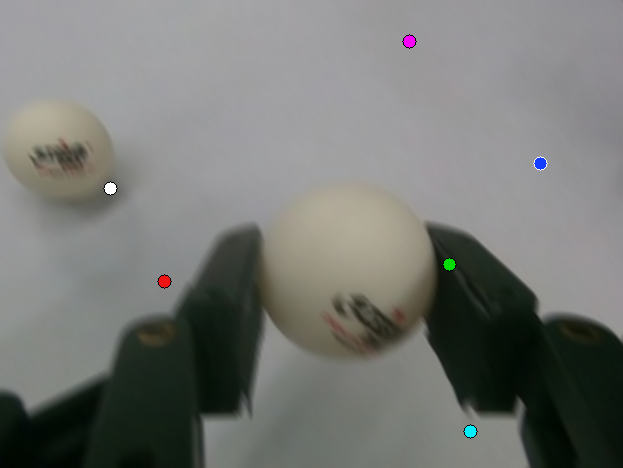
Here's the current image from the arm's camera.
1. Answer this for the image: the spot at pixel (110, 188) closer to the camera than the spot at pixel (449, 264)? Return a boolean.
False
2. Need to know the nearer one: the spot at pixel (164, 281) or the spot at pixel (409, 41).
The spot at pixel (164, 281).
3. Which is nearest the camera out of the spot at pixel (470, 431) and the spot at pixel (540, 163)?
The spot at pixel (470, 431).
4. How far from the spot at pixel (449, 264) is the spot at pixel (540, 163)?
About 21.3 centimeters.
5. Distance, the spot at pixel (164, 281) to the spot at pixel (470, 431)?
About 13.7 centimeters.
